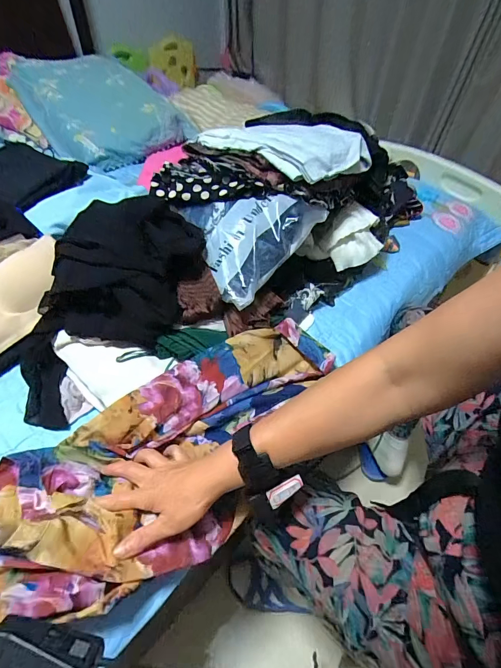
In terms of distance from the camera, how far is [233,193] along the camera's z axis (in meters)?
0.60

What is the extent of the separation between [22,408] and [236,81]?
264.3 centimetres

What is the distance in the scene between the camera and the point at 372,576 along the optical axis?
1.289 feet

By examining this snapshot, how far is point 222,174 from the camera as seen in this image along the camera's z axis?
0.60 metres

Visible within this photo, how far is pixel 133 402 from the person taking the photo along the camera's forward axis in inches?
19.11

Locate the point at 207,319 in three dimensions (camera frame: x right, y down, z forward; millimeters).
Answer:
(-69, -22, 565)

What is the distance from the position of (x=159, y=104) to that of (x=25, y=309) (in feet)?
3.17

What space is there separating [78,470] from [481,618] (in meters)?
0.45

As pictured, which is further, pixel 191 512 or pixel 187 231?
pixel 187 231

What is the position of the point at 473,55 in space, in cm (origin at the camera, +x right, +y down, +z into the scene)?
(104.2, -130.3, 165.7)

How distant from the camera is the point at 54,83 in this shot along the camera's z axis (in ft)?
3.91

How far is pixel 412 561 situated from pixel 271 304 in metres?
0.39

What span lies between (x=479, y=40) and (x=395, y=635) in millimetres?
2285

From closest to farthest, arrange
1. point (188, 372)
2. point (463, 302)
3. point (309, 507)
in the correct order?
1. point (463, 302)
2. point (309, 507)
3. point (188, 372)

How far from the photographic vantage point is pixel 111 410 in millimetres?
478

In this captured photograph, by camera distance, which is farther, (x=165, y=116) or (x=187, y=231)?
(x=165, y=116)

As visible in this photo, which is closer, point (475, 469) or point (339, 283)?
point (475, 469)

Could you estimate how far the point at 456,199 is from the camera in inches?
40.43

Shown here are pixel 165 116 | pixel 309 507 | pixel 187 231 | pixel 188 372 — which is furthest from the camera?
pixel 165 116

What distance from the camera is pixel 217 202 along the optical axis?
23.75 inches

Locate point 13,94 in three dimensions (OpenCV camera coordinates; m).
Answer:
(-0.820, -0.829, 1.225)

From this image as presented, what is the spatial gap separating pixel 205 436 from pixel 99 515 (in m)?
0.16

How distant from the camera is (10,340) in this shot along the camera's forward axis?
56.8 cm
